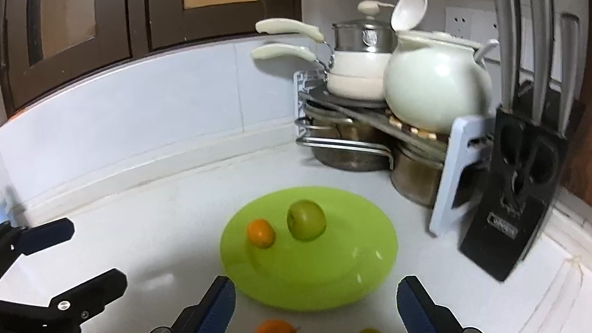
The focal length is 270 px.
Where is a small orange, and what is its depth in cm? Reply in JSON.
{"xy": [260, 233], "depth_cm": 32.9}
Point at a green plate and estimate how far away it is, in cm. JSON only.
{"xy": [348, 272], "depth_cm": 30.4}
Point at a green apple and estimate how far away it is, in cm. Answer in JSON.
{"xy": [307, 220], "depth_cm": 33.0}
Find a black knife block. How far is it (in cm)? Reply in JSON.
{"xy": [519, 193], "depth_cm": 23.4}
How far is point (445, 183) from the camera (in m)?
0.295
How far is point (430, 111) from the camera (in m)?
0.297
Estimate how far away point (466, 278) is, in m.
0.292
